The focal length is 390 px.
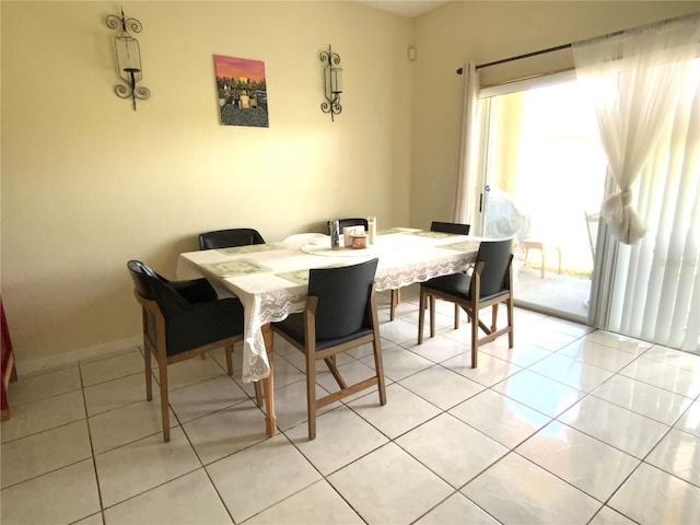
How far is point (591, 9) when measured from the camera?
2.72 meters

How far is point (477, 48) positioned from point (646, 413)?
3.08 meters

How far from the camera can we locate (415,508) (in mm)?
1479

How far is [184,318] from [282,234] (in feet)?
5.68

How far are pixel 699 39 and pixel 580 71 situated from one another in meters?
0.63

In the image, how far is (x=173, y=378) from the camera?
2.43m

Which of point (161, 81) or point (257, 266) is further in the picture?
point (161, 81)

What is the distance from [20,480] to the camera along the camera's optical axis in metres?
1.64

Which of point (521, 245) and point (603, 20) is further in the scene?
point (521, 245)

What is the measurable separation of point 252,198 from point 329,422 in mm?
2004

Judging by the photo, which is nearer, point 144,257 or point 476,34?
point 144,257

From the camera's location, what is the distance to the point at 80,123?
8.18 feet

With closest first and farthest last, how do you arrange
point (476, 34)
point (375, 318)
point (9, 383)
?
point (375, 318) → point (9, 383) → point (476, 34)

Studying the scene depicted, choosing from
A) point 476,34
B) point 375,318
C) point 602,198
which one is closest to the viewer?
point 375,318

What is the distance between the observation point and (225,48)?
116 inches

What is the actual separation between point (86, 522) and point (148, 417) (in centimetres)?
64

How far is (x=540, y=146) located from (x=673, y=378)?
7.04 ft

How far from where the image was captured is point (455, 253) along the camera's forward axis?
2.46m

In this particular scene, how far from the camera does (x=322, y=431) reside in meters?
1.92

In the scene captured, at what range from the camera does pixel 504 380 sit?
2.35m

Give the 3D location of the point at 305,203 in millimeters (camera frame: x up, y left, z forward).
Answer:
(543, 411, 3592)

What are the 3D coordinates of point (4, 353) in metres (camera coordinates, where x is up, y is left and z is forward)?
(-0.53, 2.00, 2.25)

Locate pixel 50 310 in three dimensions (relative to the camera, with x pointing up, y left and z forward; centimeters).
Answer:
(-32, 201, 260)
